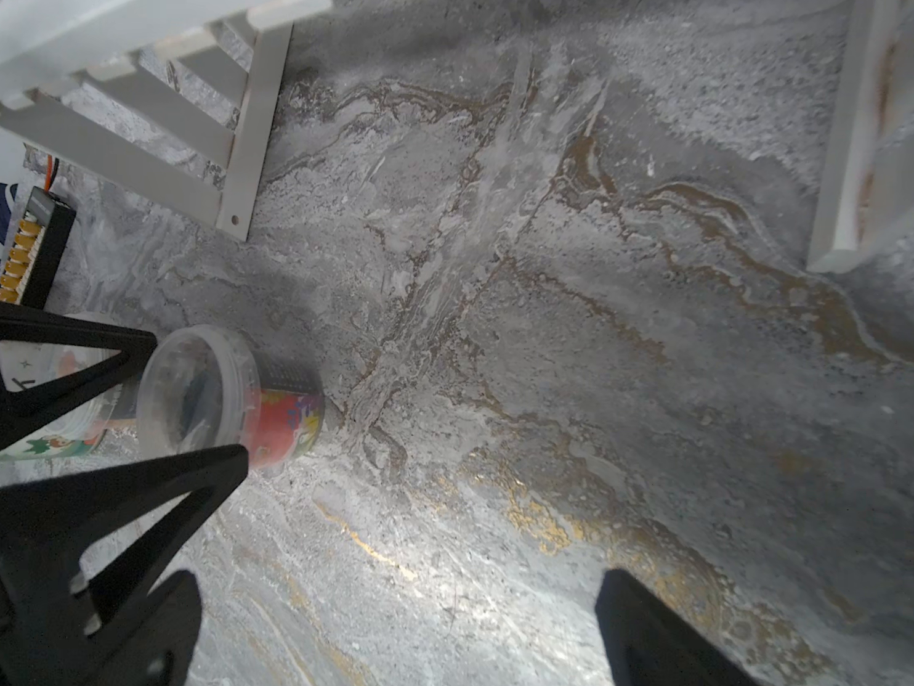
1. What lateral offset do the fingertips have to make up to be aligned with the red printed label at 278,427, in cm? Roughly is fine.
6 centimeters left.
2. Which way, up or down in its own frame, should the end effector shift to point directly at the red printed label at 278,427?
Down.
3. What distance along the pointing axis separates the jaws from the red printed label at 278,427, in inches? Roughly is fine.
4 inches.
